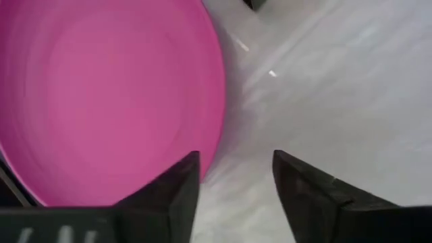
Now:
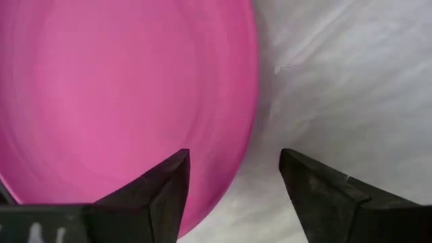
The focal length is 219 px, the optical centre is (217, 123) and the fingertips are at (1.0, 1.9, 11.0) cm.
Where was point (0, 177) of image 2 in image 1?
[14, 171]
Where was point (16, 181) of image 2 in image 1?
[27, 177]
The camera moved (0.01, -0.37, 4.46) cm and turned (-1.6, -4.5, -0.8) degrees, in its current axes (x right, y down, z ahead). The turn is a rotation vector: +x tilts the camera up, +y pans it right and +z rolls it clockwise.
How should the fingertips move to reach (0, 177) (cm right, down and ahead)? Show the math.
In image 1: (14, 171)
Lens distortion: small
Corrected for the turn = (14, 171) rotated by (1.6, 4.5, 0.8) degrees = (44, 159)
Disparity in x = 44 - 0 = 44 px
Pixels from centre = 44 - 217 = -173 px
Depth = (focal length · move right - pixels from centre · move ahead) / disparity = (219 · 0.01 - (-173) · 4.46) / 44 = (2.19 - (-771.58)) / 44 = 773.77 / 44 = 17.6 cm
Right of the camera ≈ -17.7 cm
Down from the camera ≈ 4.4 cm
From the fingertips = (right, down, depth) - fingertips = (-17.7, 4.4, 17.6) - (1.0, 1.9, 11.0) = (-18.7, 2.5, 6.6) cm
Between the fingers? no
